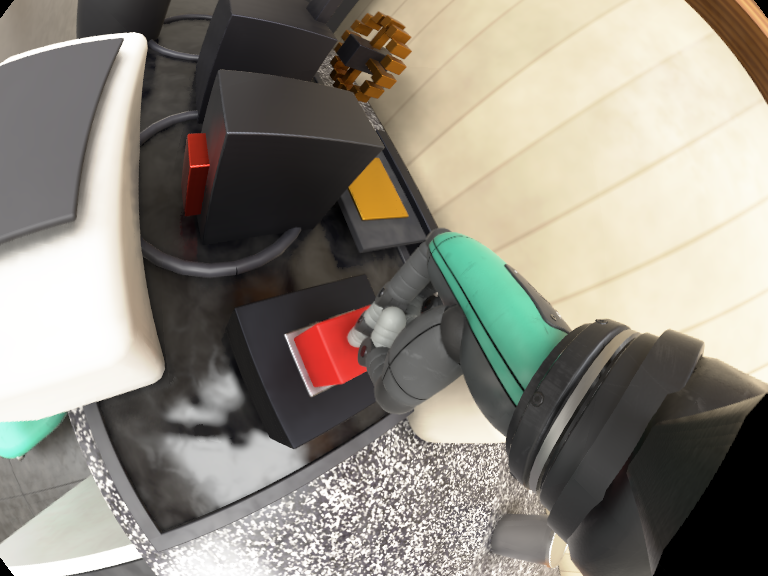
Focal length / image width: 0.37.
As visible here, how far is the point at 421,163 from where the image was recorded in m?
0.566

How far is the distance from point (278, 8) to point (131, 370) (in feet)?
1.437

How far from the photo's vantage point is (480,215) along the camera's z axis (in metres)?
0.503

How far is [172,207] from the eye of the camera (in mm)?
249

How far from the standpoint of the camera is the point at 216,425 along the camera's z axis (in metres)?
0.211

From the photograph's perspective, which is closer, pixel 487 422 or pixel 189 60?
pixel 487 422

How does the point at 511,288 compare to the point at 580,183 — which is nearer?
the point at 511,288

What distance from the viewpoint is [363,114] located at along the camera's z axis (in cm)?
25.0

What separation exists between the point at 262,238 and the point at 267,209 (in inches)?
2.28

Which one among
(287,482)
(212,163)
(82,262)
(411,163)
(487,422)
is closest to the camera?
(82,262)

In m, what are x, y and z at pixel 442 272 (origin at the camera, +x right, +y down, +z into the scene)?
(0.024, -0.006, 0.114)

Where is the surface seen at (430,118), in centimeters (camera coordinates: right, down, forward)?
(9.8, -35.8, 51.9)

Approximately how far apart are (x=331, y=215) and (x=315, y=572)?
471mm

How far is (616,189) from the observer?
0.315 meters

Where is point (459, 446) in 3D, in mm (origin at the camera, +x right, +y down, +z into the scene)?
(123, 258, 399)

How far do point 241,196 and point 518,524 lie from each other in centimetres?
65.2

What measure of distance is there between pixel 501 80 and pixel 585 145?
19.6 cm

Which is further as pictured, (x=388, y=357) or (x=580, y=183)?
(x=580, y=183)

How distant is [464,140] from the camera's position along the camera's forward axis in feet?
1.582

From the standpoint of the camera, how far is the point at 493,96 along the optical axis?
41.2cm

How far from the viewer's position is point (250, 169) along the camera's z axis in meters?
0.194

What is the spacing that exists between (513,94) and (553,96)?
0.075 meters

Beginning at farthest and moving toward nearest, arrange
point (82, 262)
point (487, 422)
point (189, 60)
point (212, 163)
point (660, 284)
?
point (189, 60)
point (660, 284)
point (487, 422)
point (212, 163)
point (82, 262)
